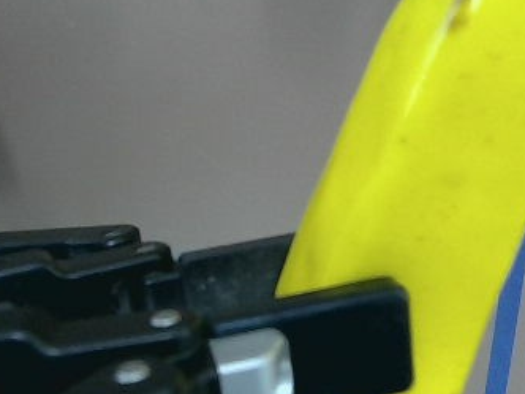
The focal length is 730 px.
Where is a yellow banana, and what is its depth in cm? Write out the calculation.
Pixel: (470, 94)
Edges: (318, 187), (514, 255)
Span in the image = sqrt((514 - 318)^2 + (255 - 187)^2) = 207 px
Physical span ≈ 3.3 cm
Distance from the camera = focal length * physical span / span in the image = 730 * 3.3 / 207 = 11.6 cm
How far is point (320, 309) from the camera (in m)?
0.10
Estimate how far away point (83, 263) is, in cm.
13.0
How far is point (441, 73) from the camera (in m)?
0.11
